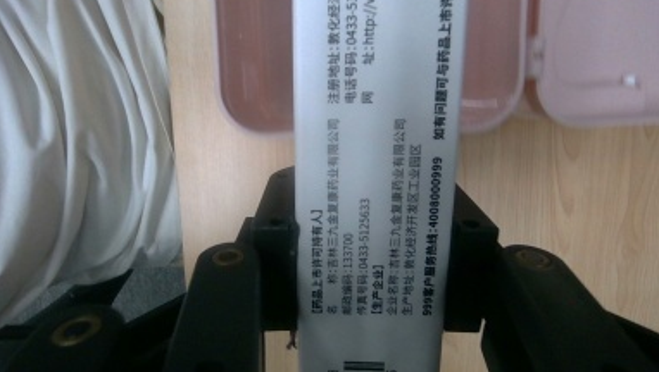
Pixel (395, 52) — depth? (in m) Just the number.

0.064

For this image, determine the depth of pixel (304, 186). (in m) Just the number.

0.071

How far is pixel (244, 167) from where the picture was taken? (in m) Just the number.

0.326

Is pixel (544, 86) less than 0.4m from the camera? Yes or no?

yes

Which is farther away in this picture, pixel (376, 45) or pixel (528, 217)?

pixel (528, 217)

